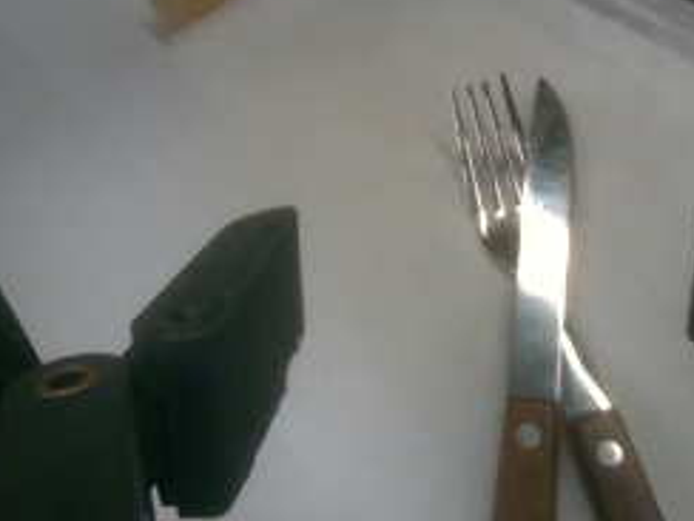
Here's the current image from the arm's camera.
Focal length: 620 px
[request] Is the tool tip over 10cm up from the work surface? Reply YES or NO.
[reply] NO
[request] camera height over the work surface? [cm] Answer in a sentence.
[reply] The camera is 16.5cm above the work surface.
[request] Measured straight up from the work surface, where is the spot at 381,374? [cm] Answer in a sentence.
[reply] Relative to the work surface, the height of the spot at 381,374 is 0.0cm.
